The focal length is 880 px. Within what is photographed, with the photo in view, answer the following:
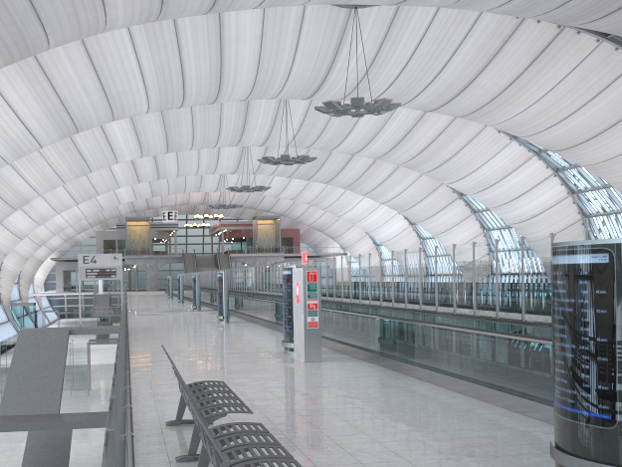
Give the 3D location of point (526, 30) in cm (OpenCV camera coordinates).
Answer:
(1055, -992, 4461)

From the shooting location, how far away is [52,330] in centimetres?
2947

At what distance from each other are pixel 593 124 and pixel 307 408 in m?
42.9

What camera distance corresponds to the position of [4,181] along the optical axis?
197 ft

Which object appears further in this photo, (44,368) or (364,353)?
(44,368)

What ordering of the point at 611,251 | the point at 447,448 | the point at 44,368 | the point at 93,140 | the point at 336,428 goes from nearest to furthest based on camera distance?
the point at 611,251, the point at 447,448, the point at 336,428, the point at 44,368, the point at 93,140

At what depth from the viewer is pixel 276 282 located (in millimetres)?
36415

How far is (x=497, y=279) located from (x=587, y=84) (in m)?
35.6

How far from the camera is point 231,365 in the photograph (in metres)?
16.4

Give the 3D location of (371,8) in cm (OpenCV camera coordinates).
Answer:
(284, -1064, 4270)

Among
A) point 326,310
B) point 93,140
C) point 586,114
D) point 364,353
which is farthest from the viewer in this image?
point 93,140

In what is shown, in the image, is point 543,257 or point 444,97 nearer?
point 543,257

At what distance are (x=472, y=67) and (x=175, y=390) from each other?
122ft

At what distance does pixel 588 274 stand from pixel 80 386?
152 ft

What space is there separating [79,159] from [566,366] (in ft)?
192

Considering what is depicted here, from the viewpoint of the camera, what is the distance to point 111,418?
4.29 m

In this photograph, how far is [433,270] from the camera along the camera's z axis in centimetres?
1799

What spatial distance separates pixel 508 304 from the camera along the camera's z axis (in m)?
14.5

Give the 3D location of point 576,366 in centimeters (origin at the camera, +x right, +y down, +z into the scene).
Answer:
(200, 101, 674)

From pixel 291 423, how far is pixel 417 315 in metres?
8.64

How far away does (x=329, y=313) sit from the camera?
2029cm

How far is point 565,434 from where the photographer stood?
22.6 feet

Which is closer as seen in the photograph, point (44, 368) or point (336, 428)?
point (336, 428)
